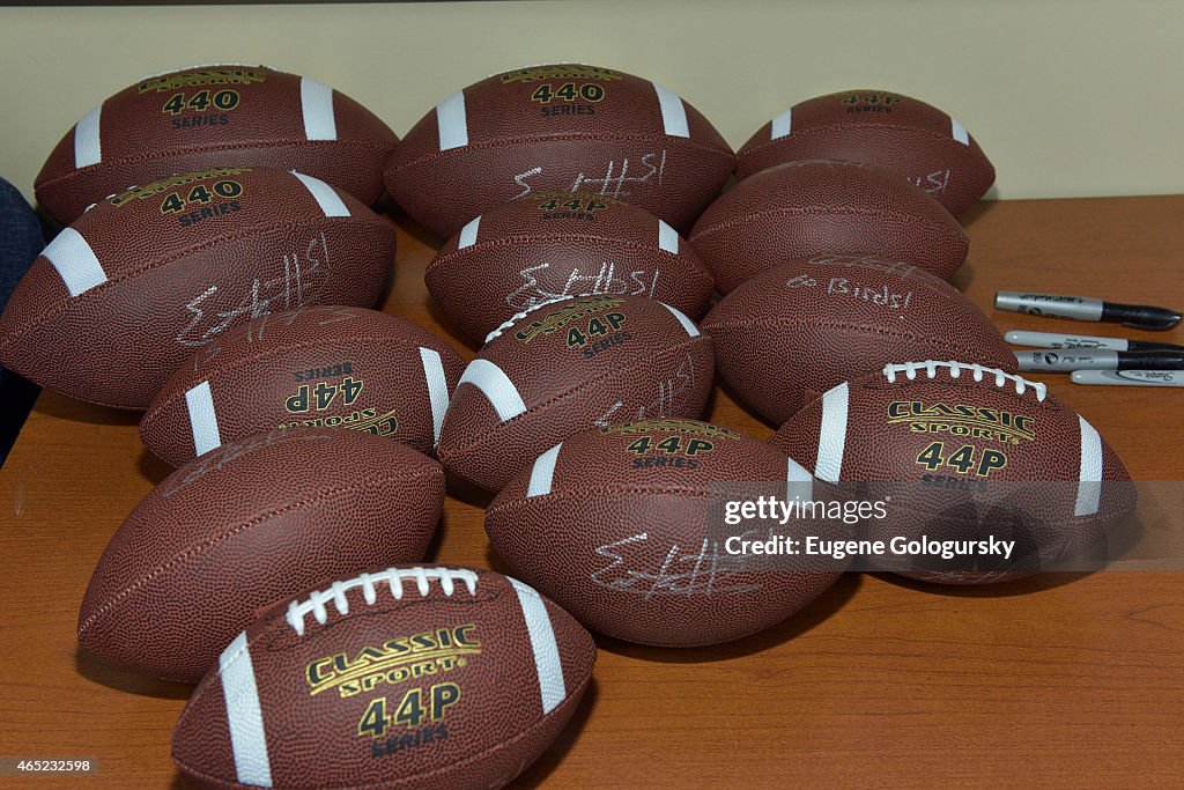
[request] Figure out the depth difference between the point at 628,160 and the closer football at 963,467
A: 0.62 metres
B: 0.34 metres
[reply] B
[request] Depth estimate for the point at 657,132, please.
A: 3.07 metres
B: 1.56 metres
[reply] B
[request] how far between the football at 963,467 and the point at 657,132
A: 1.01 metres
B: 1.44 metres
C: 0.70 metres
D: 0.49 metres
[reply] D
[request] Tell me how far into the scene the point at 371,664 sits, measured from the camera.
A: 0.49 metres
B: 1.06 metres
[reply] B
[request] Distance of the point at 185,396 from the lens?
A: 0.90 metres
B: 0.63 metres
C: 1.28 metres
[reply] C
